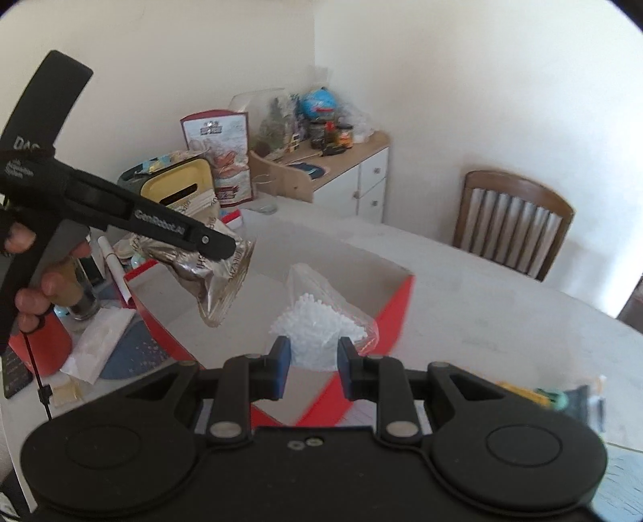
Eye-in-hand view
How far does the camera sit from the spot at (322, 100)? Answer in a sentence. Measured from the camera, the spot at (322, 100) is 102.3 centimetres away.
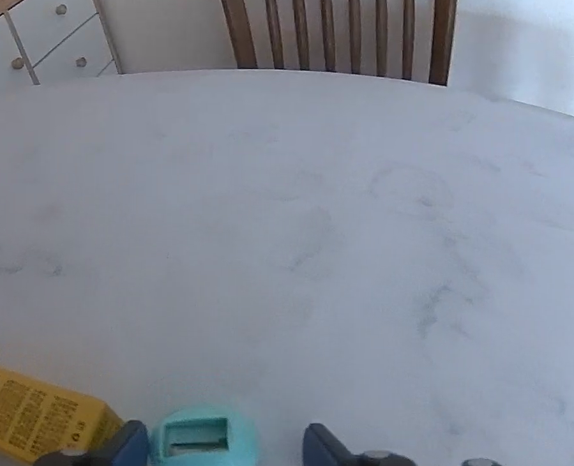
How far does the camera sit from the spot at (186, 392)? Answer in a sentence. Measured from the camera, the spot at (186, 392) is 18.1 centimetres away.
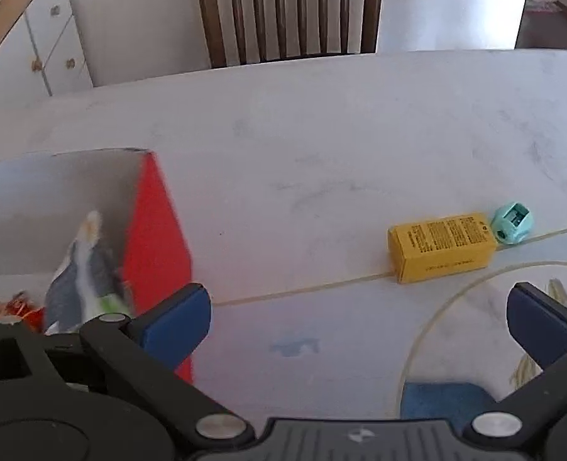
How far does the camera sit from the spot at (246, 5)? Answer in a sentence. Measured from the camera, the spot at (246, 5) is 103.2 centimetres away.
